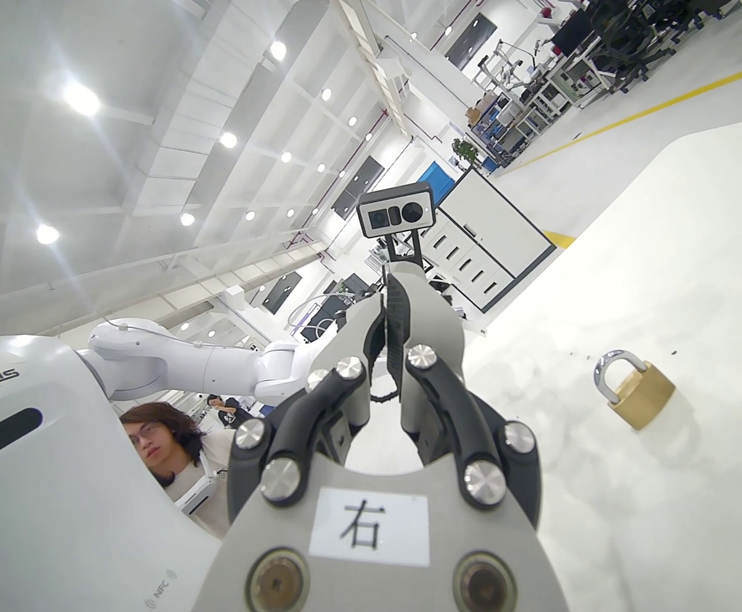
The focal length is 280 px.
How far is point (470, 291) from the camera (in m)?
2.040
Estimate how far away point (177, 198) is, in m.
3.557
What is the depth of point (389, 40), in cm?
419.7
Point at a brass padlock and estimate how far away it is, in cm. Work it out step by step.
Pixel: (640, 398)
Opposite edges: (610, 407), (650, 363)
Size in pixels = sqrt((650 - 610)^2 + (407 - 363)^2) = 59 px
Physical size: about 4.3 cm
Depth = focal length * physical size / size in pixels = 280 * 4.3 / 59 = 20.4 cm
